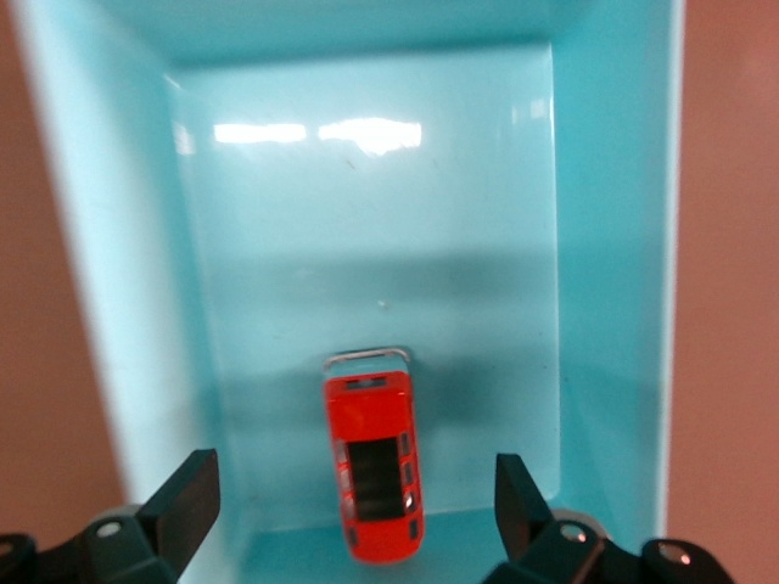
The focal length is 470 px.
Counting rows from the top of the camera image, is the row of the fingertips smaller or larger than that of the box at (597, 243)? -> larger
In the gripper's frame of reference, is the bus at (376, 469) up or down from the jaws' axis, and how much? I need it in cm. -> 4.4 cm down
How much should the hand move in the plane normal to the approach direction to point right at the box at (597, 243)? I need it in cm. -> 11.9 cm to the right, 7.6 cm up
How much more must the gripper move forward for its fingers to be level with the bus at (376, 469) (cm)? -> 8.3 cm
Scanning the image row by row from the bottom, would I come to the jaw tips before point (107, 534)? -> no
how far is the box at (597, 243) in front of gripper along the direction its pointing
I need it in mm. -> 90 mm
